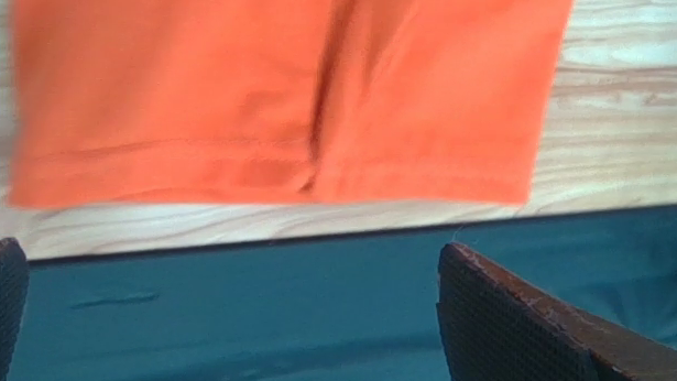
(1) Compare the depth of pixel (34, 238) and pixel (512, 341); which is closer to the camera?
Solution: Pixel (512, 341)
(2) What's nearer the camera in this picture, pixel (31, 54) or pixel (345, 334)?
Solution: Pixel (31, 54)
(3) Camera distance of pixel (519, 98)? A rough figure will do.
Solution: About 305 millimetres
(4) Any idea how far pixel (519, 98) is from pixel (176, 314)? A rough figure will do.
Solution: About 164 millimetres
